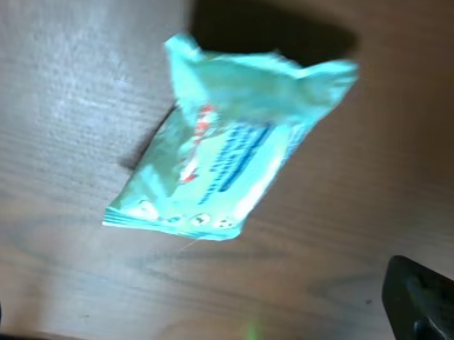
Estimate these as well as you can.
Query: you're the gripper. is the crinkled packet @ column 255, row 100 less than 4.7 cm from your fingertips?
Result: nope
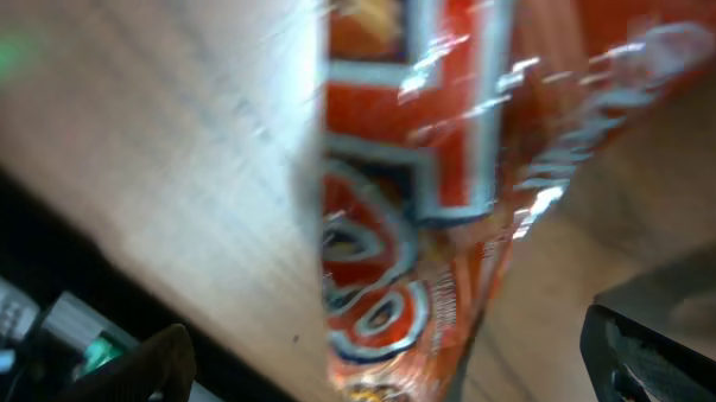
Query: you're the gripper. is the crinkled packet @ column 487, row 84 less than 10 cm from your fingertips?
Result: yep
